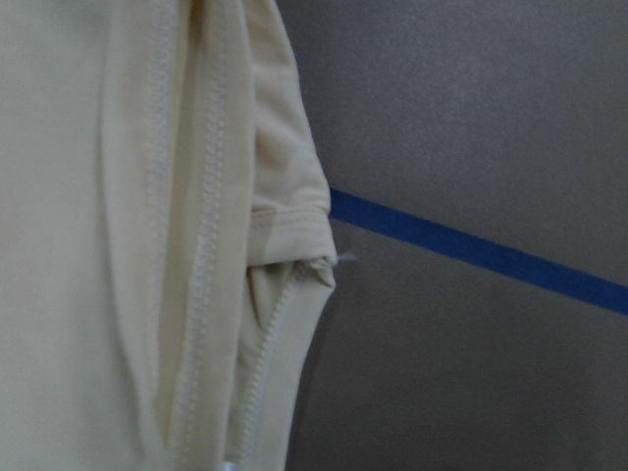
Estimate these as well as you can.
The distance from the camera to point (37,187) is 0.15 metres.
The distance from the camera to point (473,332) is 0.16 metres.
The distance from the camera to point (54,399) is 0.15 metres.
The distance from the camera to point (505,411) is 0.16 metres.
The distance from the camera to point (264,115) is 0.15 metres.
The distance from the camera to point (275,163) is 0.15 metres.
